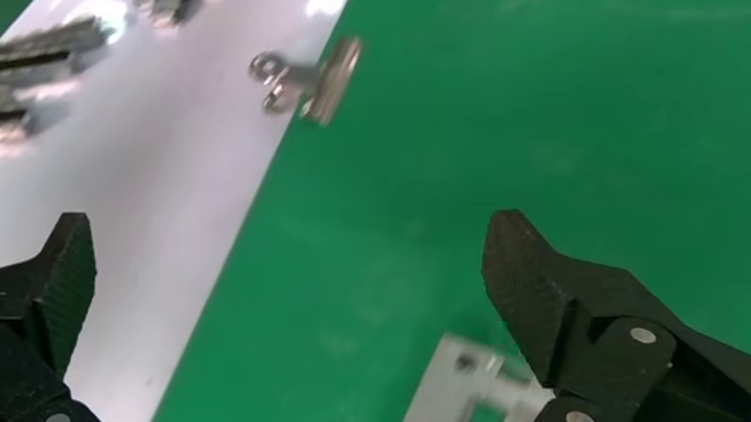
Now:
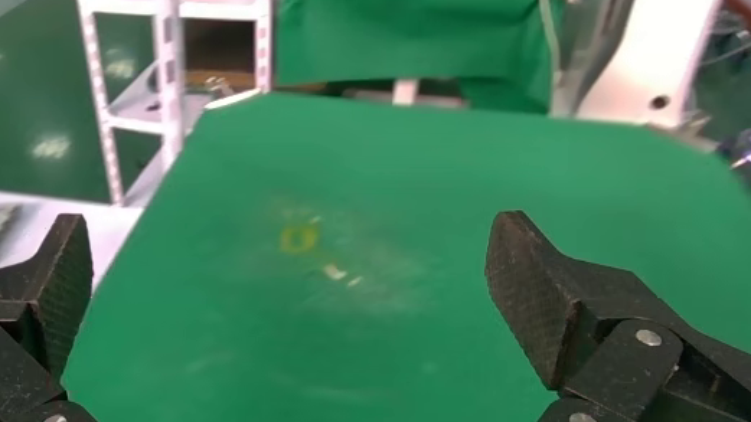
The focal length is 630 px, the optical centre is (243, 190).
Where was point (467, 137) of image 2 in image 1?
out of view
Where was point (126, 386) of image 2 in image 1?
[431, 31]
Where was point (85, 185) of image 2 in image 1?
out of view
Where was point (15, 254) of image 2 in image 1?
out of view
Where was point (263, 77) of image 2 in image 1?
out of view
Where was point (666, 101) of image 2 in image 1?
out of view
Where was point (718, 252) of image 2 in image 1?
out of view
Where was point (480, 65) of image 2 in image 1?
out of view
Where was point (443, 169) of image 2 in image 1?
out of view
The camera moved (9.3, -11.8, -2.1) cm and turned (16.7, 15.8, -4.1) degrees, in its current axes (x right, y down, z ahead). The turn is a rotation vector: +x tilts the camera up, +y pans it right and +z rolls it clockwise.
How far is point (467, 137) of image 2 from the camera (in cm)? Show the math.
In image 1: out of view, so can't triangulate
Depth by eye ≈ 74.3 cm
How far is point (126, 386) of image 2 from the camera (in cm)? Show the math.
In image 1: (431, 31)
Lens distortion: small
Without the rotation = (431, 31) rotated by (-16.7, -15.8, 4.1) degrees = (252, 228)
Shift in y = 228 - 386 = -158 px
Pixels from centre = 228 - 190 = 38 px
Depth = (focal length · move down - pixels from centre · move ahead) / shift = (630 · (-11.8) - 38 · (-2.1)) / (-158) = (-7434 - (-79.8)) / (-158) = -7354.2 / (-158) = 46.5 cm
